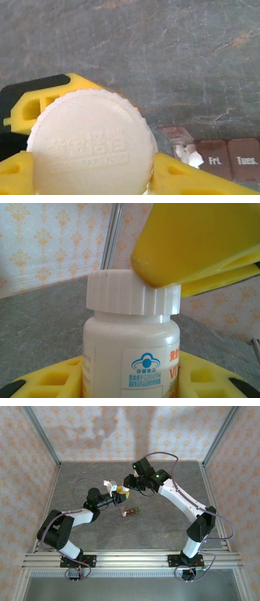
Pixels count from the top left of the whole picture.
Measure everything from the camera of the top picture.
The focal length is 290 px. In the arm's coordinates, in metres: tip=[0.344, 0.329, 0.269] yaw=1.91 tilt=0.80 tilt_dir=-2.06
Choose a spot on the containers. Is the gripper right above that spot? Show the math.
Containers: at (234, 159)
Where the gripper would land: (96, 171)
Gap right in the picture ≈ 0.002 m
Gap up in the picture ≈ -0.039 m (measured parallel to the ground, though from here the point appears above the landing spot)
Picture right, in the arm's axes = (cos(yaw), sin(yaw)) = (cos(1.91), sin(1.91)) = (-0.333, 0.943)
Picture up, in the arm's axes = (-sin(yaw), cos(yaw)) = (-0.943, -0.333)
Move = gap right · picture right + gap up · picture up = 0.002 · (-0.333, 0.943) + (-0.039) · (-0.943, -0.333) = (0.036, 0.015) m
Target = tip + move = (0.344, 0.329) + (0.036, 0.015) = (0.380, 0.344) m
Distance to move = √(0.036² + 0.015²) = 0.039 m
Lined up (within 0.02 m)? 0.039 ≥ 0.02, so no
